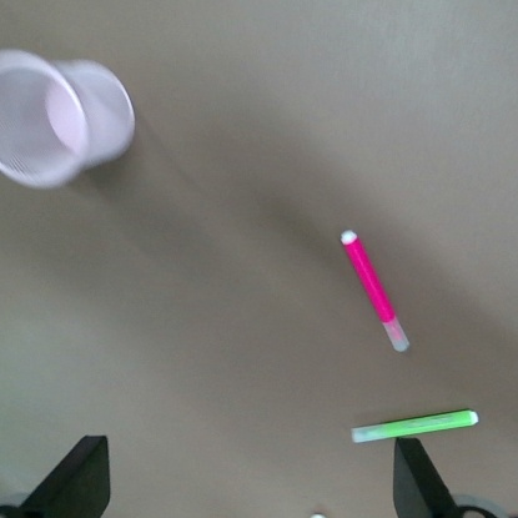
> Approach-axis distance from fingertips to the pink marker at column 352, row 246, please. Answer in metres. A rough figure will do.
0.28
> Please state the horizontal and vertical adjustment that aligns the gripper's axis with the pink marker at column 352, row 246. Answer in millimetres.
right by 72 and up by 55
